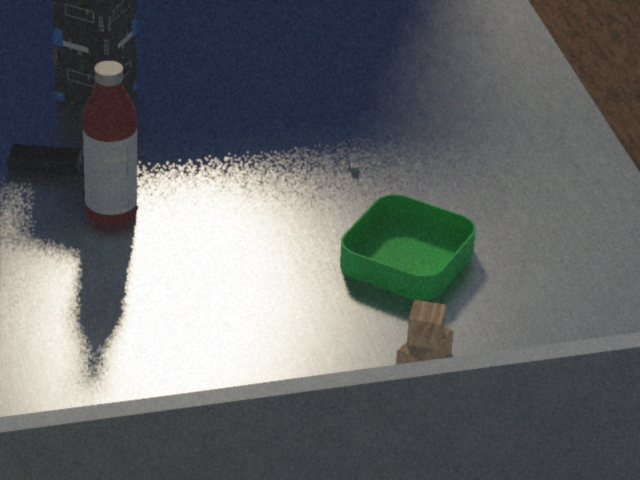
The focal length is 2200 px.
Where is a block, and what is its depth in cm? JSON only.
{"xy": [44, 159], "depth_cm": 250.1}
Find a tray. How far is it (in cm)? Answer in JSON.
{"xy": [407, 246], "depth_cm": 242.0}
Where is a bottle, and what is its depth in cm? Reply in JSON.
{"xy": [110, 149], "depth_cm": 237.4}
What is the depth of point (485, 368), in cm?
198.3
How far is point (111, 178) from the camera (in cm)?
239.6
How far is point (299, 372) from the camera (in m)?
2.242
